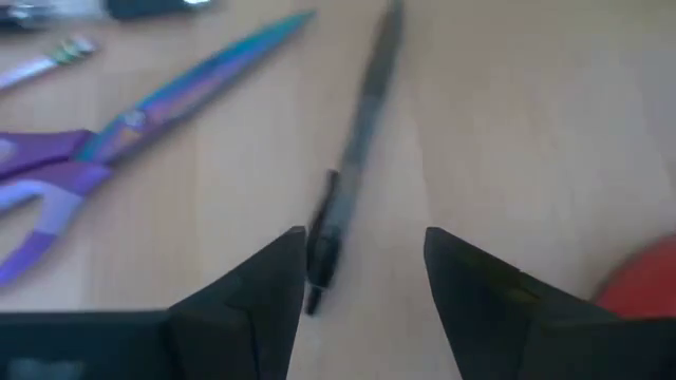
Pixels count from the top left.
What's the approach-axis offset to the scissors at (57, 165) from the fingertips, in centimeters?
3.7
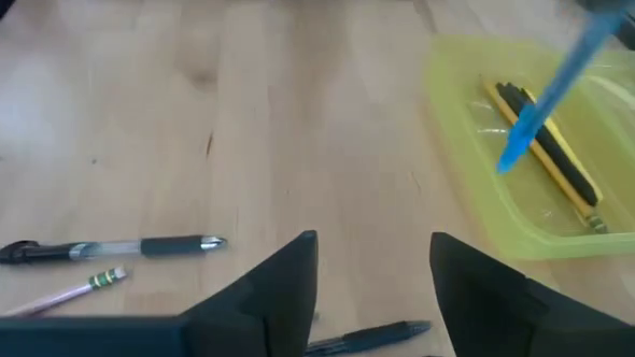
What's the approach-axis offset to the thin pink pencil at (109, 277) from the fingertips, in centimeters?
8.4
